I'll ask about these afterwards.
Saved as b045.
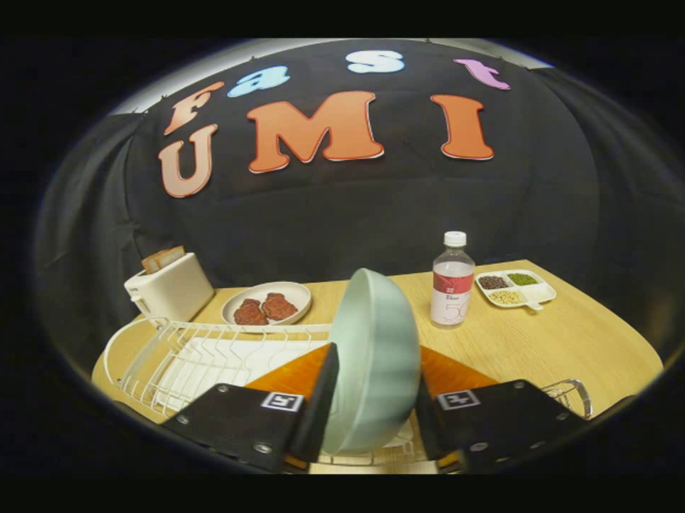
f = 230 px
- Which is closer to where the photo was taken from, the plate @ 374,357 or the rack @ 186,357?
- the plate
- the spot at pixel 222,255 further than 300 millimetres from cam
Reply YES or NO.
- YES
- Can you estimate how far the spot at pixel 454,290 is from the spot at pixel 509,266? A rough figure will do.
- around 363 millimetres
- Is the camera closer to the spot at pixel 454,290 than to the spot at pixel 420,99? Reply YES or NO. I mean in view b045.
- YES
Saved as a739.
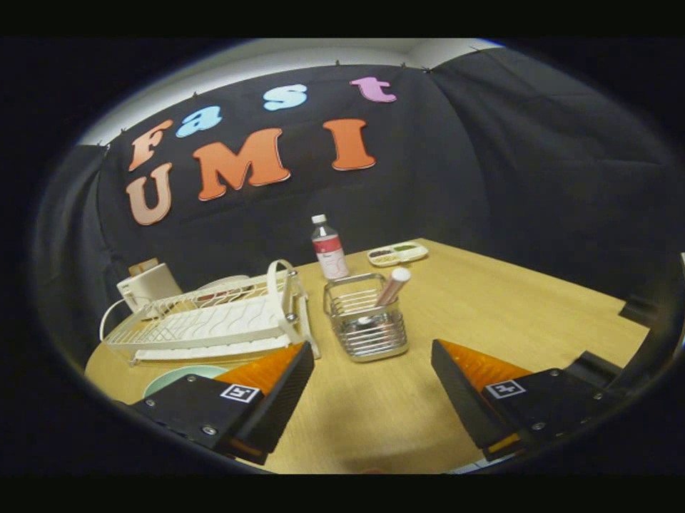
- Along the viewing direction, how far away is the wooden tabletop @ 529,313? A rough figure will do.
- around 257 millimetres
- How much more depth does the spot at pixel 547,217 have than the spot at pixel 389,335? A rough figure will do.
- around 307 millimetres
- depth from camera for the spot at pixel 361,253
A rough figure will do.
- around 802 millimetres
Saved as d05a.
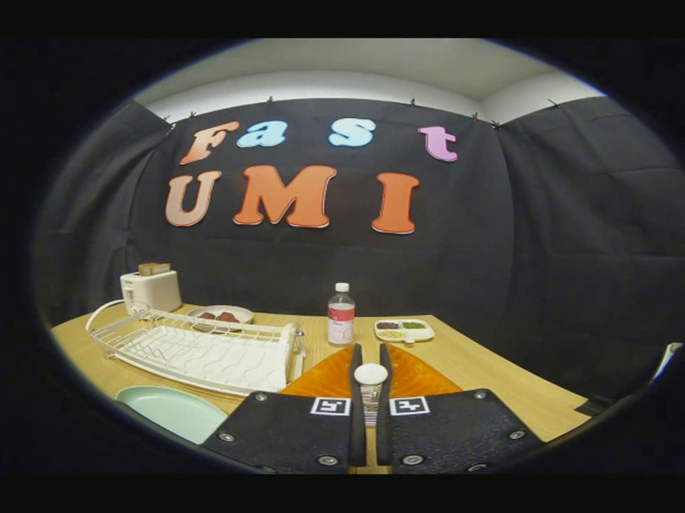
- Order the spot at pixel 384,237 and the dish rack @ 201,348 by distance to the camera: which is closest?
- the dish rack @ 201,348
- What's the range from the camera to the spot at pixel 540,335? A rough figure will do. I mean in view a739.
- around 204 millimetres
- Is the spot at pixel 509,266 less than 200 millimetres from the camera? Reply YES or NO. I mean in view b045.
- NO
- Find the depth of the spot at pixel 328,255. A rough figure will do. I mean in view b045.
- around 651 millimetres
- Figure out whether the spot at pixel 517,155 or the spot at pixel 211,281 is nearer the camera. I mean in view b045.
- the spot at pixel 517,155
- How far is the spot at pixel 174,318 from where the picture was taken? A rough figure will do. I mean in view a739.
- around 476 millimetres
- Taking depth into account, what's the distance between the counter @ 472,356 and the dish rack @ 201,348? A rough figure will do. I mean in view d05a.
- around 635 millimetres
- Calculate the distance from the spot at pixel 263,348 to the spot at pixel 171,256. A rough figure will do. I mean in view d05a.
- around 686 millimetres
